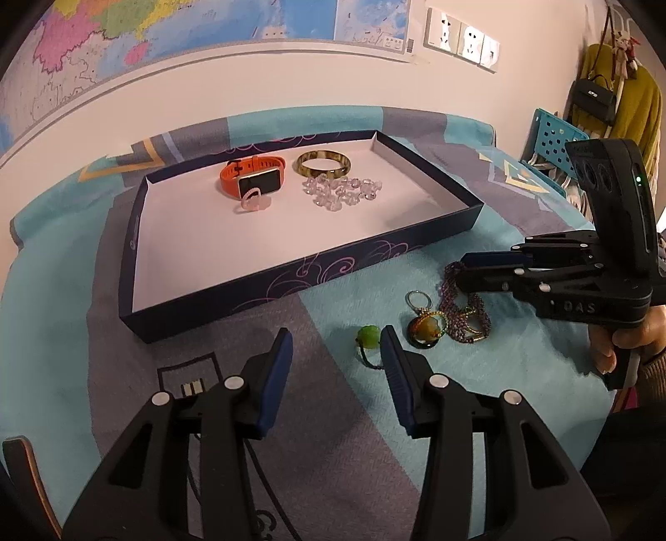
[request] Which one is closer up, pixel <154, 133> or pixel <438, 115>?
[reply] pixel <154, 133>
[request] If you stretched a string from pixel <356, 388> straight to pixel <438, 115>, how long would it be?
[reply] 52 cm
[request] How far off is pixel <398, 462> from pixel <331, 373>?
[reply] 6 cm
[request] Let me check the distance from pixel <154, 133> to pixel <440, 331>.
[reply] 40 cm
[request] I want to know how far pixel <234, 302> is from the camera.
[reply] 14 cm
